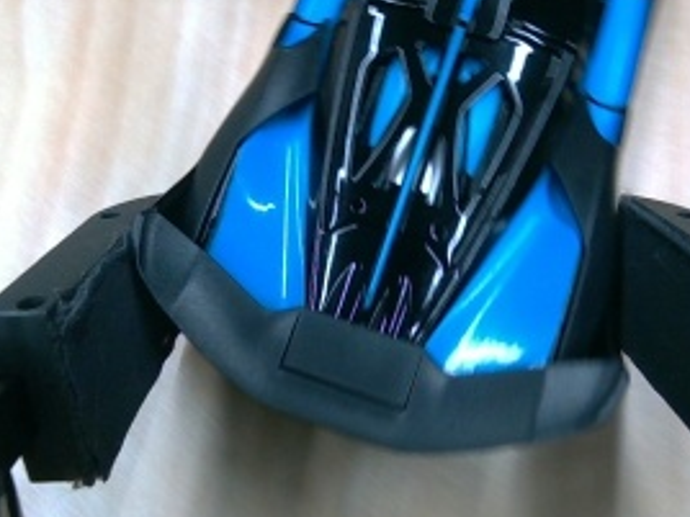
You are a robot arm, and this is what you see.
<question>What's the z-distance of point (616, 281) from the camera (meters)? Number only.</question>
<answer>0.089</answer>
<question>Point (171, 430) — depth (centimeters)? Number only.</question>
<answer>10.3</answer>
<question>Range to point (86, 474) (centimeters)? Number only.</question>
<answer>7.2</answer>
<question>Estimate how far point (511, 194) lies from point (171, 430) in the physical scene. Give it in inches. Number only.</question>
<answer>2.9</answer>
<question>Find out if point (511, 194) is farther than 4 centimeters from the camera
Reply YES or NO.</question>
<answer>YES</answer>
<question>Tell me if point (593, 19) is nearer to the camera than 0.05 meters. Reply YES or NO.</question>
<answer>NO</answer>
